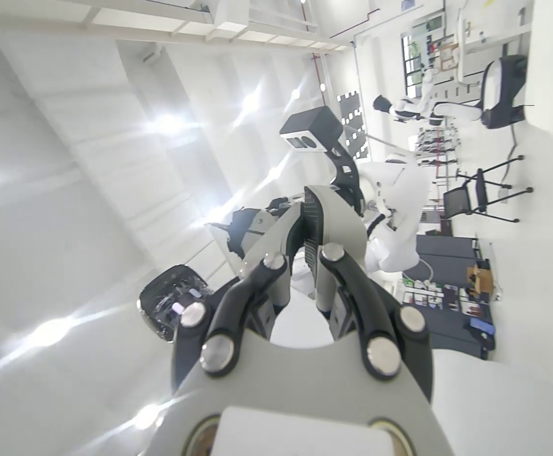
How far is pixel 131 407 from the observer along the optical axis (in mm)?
4098

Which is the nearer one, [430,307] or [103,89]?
[103,89]

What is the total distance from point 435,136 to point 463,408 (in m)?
6.732

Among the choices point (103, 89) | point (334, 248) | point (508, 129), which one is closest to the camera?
point (334, 248)

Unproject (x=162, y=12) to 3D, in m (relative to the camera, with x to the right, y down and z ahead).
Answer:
(-1.945, -3.695, 3.544)

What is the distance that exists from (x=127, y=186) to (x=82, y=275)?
1.428m

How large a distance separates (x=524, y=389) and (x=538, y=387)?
23 mm

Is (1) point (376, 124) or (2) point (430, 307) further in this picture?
(1) point (376, 124)

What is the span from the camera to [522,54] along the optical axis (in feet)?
5.199

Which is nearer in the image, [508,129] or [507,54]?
[507,54]

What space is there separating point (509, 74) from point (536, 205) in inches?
50.94

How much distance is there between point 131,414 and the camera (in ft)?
13.449

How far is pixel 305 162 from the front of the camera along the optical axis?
6.654 meters

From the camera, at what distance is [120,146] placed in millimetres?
3822

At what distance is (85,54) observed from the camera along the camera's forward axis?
3385mm

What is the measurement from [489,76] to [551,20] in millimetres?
2645

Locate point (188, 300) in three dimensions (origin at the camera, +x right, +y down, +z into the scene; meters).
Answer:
(-0.228, 0.185, 0.645)

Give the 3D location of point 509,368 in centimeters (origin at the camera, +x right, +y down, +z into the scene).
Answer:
(35.3, 21.1, 31.9)

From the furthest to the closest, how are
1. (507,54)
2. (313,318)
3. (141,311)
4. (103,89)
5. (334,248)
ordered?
(103,89) → (507,54) → (141,311) → (313,318) → (334,248)

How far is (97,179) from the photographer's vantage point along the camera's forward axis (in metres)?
3.676

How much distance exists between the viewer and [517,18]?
66.49 inches

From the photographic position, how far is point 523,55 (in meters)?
1.582

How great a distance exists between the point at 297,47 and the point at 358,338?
8.320m
